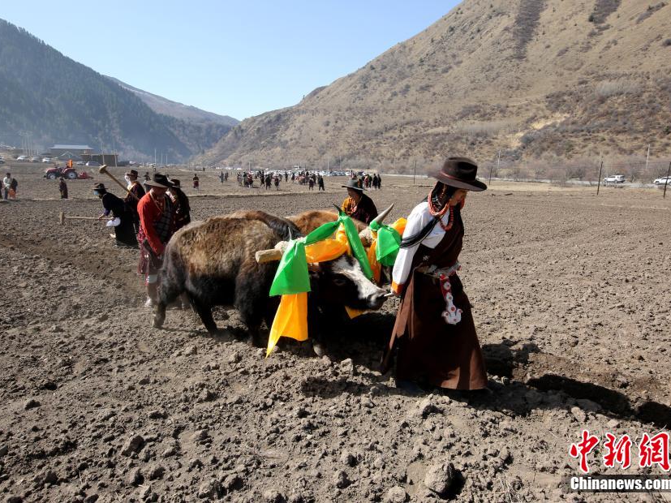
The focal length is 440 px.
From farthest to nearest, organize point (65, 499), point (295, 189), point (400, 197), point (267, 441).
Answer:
1. point (295, 189)
2. point (400, 197)
3. point (267, 441)
4. point (65, 499)

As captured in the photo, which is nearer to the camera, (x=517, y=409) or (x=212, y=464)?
(x=212, y=464)

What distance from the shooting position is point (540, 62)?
78.9 metres

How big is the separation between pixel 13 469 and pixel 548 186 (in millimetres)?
40808

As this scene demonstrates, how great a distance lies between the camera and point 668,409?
3.63 m

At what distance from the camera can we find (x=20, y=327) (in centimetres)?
541

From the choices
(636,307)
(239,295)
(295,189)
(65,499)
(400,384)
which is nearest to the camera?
(65,499)

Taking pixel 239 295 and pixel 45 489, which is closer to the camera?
pixel 45 489

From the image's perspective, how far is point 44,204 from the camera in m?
19.5

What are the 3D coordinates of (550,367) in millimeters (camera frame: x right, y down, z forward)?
(2156, 1160, 4386)

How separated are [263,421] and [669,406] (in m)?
3.38

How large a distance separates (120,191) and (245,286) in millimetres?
29421

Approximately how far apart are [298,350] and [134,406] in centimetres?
175

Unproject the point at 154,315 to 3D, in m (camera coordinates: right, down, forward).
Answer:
(-2.38, 0.85, 5.71)

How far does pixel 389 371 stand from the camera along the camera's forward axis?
4.25 metres

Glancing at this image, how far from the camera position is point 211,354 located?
4.76 metres

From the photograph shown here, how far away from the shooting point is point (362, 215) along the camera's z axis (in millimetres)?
6714

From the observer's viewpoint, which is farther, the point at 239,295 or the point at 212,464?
the point at 239,295

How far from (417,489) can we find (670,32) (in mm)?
85457

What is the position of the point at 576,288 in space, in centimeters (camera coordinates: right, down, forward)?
(387, 59, 703)

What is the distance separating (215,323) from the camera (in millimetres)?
5681

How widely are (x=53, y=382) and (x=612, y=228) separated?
49.3 ft

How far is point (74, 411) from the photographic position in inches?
141
